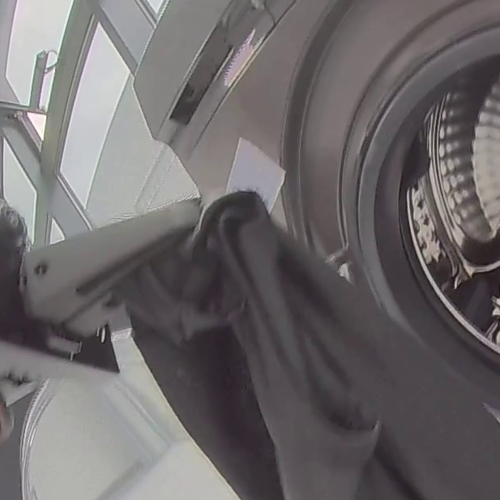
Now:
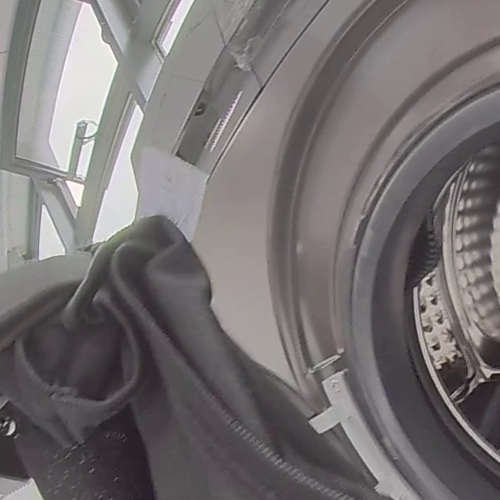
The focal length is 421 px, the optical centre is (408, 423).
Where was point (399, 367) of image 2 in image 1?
[396, 261]
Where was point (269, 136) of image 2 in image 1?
[281, 66]
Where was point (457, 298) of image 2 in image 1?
[441, 202]
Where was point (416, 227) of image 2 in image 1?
[409, 140]
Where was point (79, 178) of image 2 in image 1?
[41, 109]
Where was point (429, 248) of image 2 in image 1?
[420, 157]
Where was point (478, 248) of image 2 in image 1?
[460, 155]
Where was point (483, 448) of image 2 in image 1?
[468, 331]
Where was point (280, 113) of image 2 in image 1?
[291, 47]
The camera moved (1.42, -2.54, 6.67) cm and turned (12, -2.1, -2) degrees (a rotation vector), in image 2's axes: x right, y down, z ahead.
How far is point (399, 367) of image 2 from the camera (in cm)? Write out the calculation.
Match in image 1: (396, 261)
Lens distortion: too large to triangulate
Depth ≈ 32.2 cm
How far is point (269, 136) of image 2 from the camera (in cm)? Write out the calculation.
Match in image 1: (281, 66)
Lens distortion: too large to triangulate
Depth ≈ 23.2 cm
